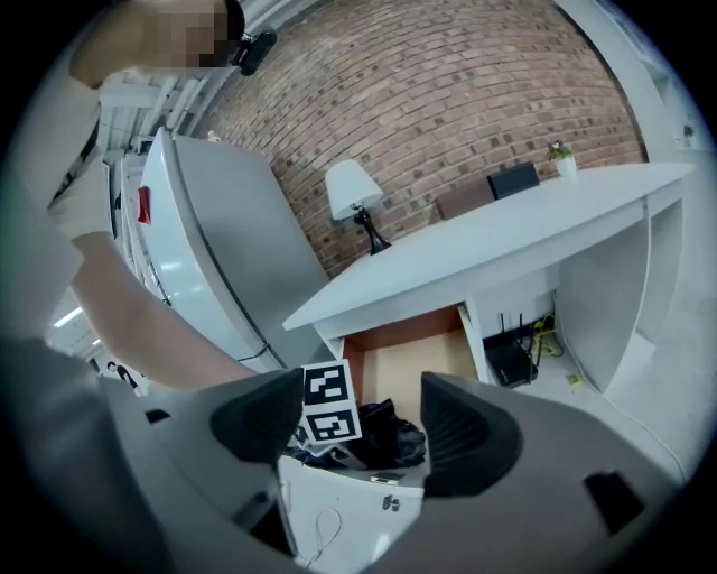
Tell me how far into the scene the desk at column 493, row 241 sits, measured from the camera. I need it in mm. 207 mm
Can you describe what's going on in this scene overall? A gripper is held over an open drawer of a white desk, with dark, shiny crumpled material near the drawer's front. A lamp and a small potted plant stand on the desk, which is in front of a brick wall. A large grey refrigerator-like cabinet stands to the left, and a person's arm is visible nearby.
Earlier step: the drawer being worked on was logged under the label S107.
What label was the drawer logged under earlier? The drawer was logged under the label S107.
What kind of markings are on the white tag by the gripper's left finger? It has black-and-white square patterns, like the fiducial markers used for tracking.
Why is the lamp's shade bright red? The lamp's shade isn't red; it is white, on a dark base.
